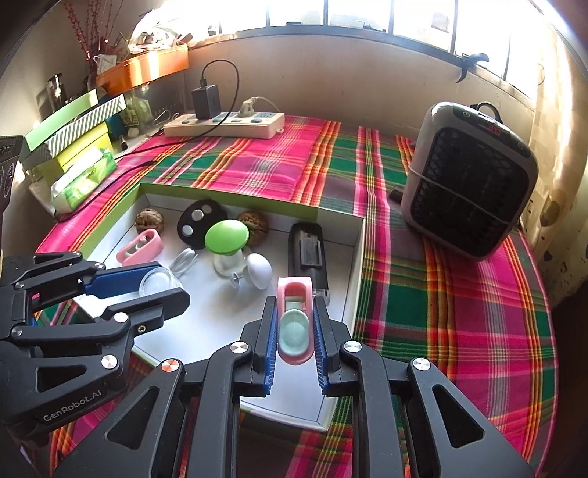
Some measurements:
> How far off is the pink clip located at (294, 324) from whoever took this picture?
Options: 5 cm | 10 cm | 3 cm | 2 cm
10 cm
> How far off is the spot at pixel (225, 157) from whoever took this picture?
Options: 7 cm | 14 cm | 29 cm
29 cm
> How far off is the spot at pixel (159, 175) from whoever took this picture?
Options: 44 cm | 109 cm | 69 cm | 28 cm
28 cm
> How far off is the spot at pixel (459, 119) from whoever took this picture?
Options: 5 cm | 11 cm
11 cm
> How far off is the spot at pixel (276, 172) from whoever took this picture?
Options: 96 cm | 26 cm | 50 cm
26 cm
